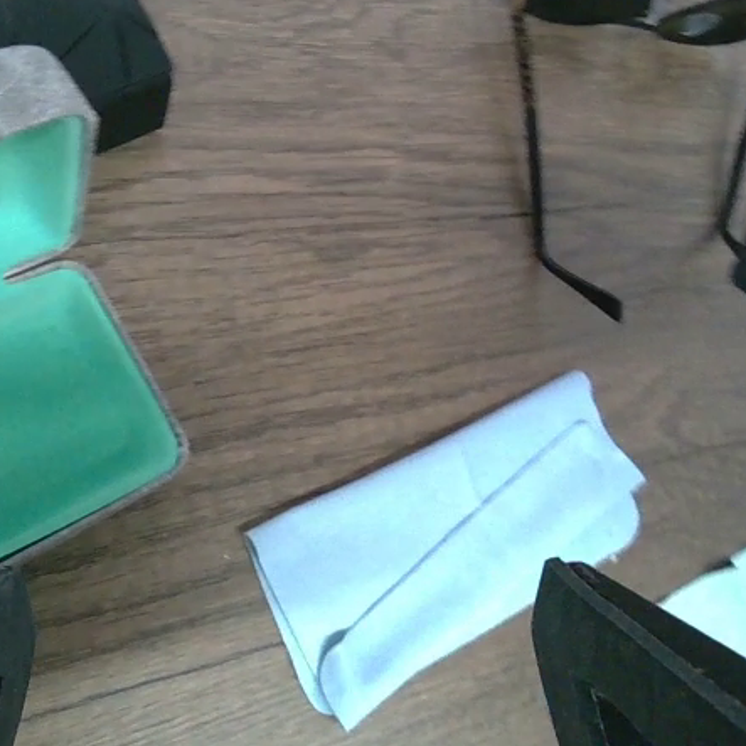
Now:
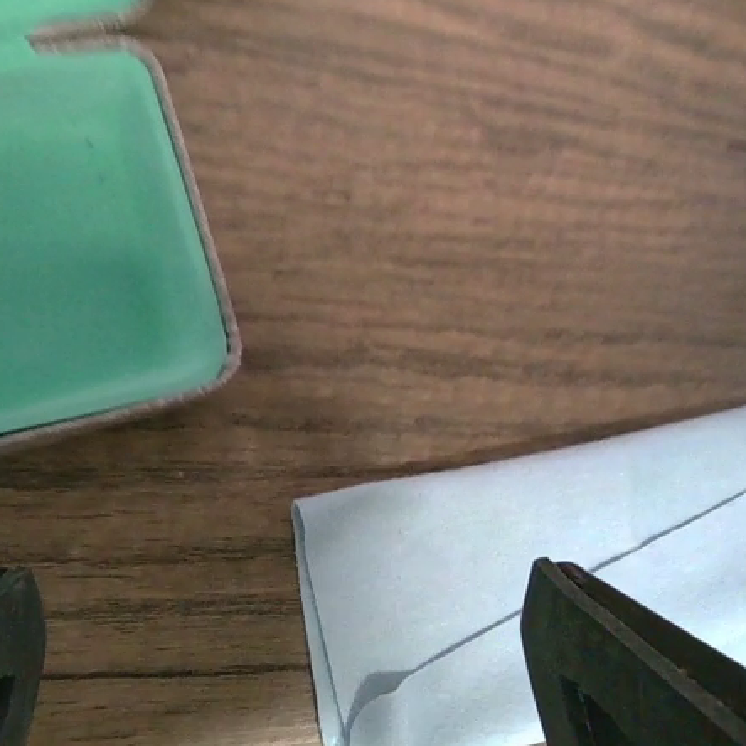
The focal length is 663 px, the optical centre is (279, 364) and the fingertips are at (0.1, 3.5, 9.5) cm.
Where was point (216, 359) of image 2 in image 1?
[172, 453]
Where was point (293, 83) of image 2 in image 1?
[177, 252]
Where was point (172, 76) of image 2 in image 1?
[96, 270]
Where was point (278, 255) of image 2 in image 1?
[195, 371]
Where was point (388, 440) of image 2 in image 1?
[298, 476]
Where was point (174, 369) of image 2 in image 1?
[144, 466]
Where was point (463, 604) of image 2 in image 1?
[374, 573]
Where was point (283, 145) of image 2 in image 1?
[181, 296]
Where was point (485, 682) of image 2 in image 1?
[402, 623]
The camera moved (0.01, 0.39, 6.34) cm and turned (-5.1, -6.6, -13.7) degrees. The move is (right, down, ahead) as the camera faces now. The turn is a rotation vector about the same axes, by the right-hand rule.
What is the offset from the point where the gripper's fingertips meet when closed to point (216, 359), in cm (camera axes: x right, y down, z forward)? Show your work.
Match in image 1: (172, 453)
Lens distortion: small
With the camera's turn undone = (172, 453) rotated by (5.1, 6.6, 13.7) degrees = (238, 375)
Disparity in x = 238 − 216 = 22 px
Pixels from centre = 238 − 279 = -41 px
Depth = (focal length × move right − pixels from centre × move ahead) / disparity = (663 × 0.01 − (-41) × 6.34) / 22 = (6.63 − (-259.94)) / 22 = 266.57 / 22 = 12.1 cm
Right of the camera = (x − centre x) × depth / focal length = (216 − 279) × 12.1 / 663 = -1.1 cm
Down from the camera = (y − centre y) × depth / focal length = (359 − 364) × 12.1 / 663 = -0.1 cm
From the fingertips = (right, down, depth) − fingertips = (-1.1, -0.1, 12.1) − (0.1, 3.5, 9.5) = (-1.2, -3.6, 2.6) cm
Between the fingers? no
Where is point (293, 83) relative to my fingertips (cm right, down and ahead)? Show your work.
Match in image 1: (177, 252)
Lens distortion: small
With the camera's turn undone = (177, 252) rotated by (5.1, 6.6, 13.7) degrees = (289, 180)
Disparity in y = 180 − 83 = 97 px
Pixels from centre = 180 − 364 = -184 px
Depth = (focal length × move down − pixels from centre × move ahead) / disparity = (663 × 0.39 − (-184) × 6.34) / 97 = (258.57 − (-1166.56)) / 97 = 1425.13 / 97 = 14.7 cm
Right of the camera = (x − centre x) × depth / focal length = (293 − 279) × 14.7 / 663 = 0.3 cm
Down from the camera = (y − centre y) × depth / focal length = (83 − 364) × 14.7 / 663 = -6.2 cm
From the fingertips = (right, down, depth) − fingertips = (0.3, -6.2, 14.7) − (0.1, 3.5, 9.5) = (0.2, -9.7, 5.2) cm
Between the fingers? no
